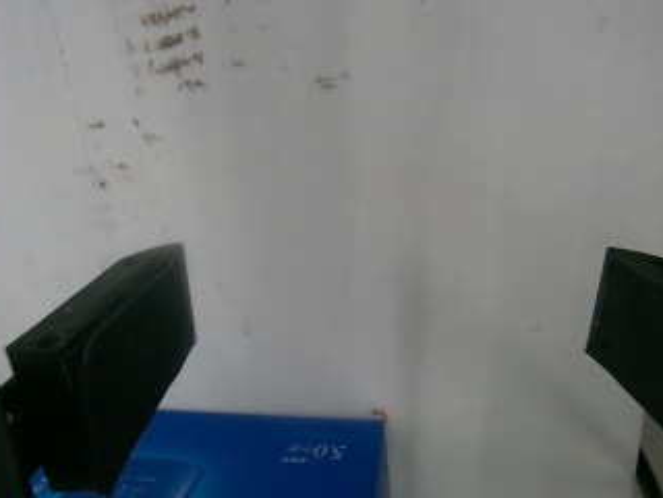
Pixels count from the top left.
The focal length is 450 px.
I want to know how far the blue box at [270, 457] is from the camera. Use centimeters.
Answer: 25.1
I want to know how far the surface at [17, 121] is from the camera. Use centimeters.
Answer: 25.2
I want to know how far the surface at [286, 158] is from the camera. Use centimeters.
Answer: 23.1
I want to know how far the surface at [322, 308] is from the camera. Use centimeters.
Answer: 25.4
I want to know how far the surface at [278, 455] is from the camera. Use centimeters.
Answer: 25.2
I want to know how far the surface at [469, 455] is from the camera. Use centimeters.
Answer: 26.8
